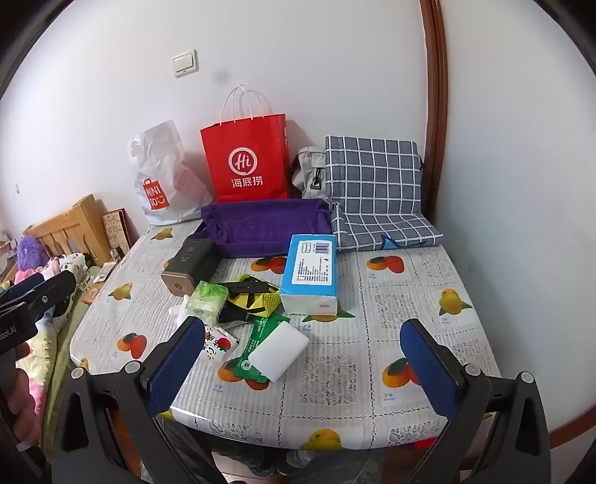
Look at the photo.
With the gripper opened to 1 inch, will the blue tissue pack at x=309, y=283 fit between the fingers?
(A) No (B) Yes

A

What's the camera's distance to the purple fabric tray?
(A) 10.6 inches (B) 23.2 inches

B

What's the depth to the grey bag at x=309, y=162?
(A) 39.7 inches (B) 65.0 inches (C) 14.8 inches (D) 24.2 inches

D

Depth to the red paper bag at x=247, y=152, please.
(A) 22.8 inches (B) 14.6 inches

A

